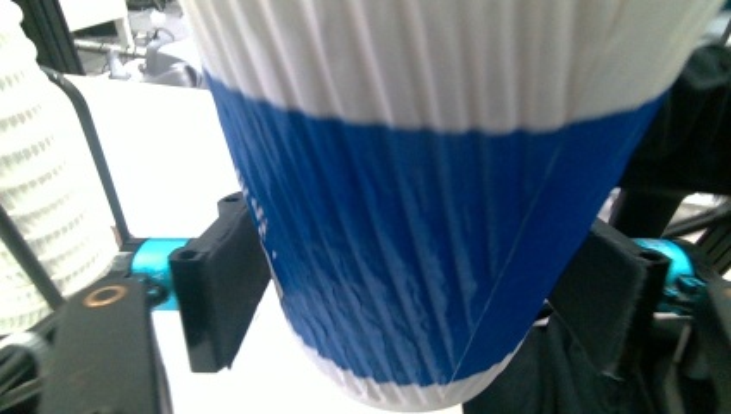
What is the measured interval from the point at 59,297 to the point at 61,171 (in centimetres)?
6.5

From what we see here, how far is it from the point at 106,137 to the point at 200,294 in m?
0.42

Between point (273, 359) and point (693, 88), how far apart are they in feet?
1.09

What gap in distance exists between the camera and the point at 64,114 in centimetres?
18.4

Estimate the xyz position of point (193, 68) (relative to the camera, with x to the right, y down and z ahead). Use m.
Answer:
(-0.780, -0.628, 1.704)

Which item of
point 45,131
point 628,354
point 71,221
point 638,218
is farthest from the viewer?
point 638,218

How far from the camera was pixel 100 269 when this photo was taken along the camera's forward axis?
21.5cm

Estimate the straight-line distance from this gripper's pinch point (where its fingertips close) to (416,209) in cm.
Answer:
6.1

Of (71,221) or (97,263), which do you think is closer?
(71,221)

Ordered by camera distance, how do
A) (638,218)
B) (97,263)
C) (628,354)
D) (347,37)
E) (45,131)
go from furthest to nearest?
(638,218) > (97,263) > (45,131) > (628,354) > (347,37)

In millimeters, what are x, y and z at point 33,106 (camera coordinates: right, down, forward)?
(-144, -43, 161)

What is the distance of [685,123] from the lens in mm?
272

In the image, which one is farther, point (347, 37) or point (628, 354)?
point (628, 354)

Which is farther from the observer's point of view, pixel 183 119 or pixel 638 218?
pixel 183 119

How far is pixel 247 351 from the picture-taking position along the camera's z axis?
21.7 cm

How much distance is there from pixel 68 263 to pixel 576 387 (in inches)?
14.58

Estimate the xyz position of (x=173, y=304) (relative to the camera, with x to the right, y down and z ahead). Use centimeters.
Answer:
(-3.6, 1.9, 7.0)

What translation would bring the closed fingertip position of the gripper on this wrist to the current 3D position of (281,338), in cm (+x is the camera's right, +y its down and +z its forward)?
(-6.1, 7.4, 11.3)

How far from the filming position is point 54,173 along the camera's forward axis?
0.17m

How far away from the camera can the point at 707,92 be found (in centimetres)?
26.0

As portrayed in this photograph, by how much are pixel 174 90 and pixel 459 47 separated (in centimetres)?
56.7

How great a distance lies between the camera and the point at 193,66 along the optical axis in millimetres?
1701

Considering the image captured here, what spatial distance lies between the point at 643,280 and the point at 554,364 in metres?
0.31

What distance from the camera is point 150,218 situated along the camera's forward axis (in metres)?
0.30

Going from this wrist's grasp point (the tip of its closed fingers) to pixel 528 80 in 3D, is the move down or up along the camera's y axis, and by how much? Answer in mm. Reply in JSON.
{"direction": "up", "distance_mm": 20}

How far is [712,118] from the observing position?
0.881 feet

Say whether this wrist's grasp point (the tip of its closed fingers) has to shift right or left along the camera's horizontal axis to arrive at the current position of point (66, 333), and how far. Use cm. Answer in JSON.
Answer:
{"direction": "left", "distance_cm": 5.3}
